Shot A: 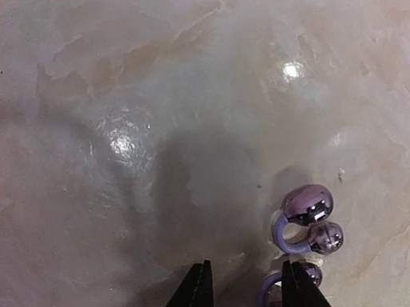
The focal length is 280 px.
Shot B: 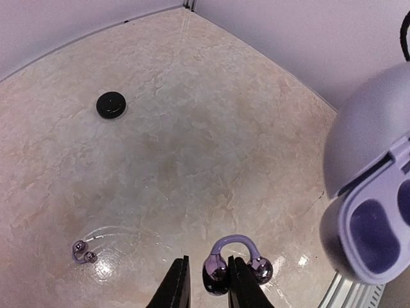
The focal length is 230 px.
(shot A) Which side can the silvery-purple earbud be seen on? right
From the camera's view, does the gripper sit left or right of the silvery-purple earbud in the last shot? right
